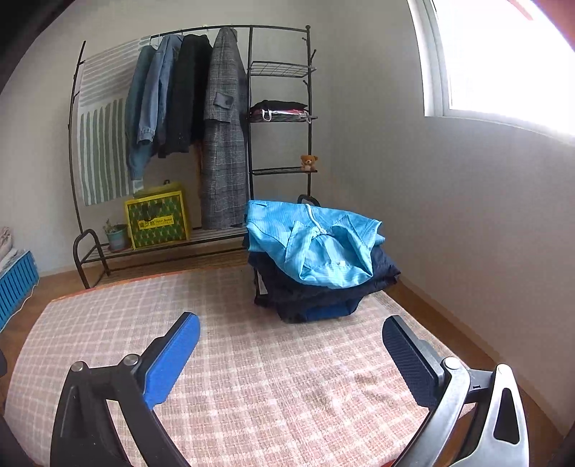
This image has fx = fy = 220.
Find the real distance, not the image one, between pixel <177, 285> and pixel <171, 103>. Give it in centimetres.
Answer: That's roughly 72.8 cm.
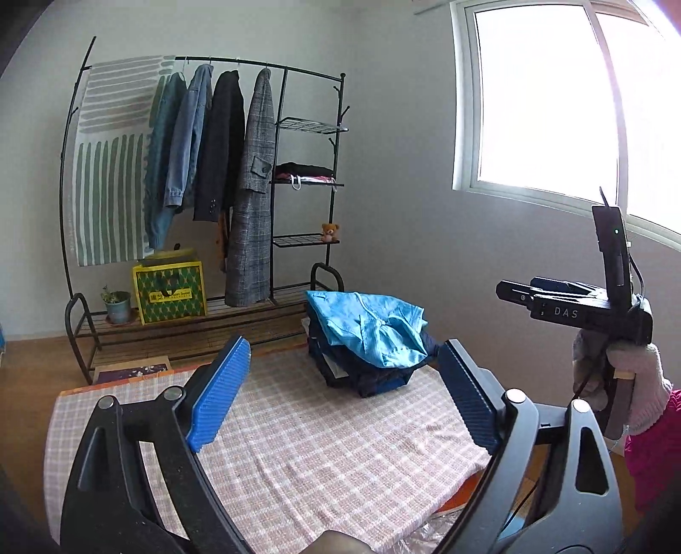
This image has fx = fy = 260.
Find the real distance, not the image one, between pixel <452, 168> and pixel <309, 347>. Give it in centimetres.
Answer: That's roughly 109.6 cm.
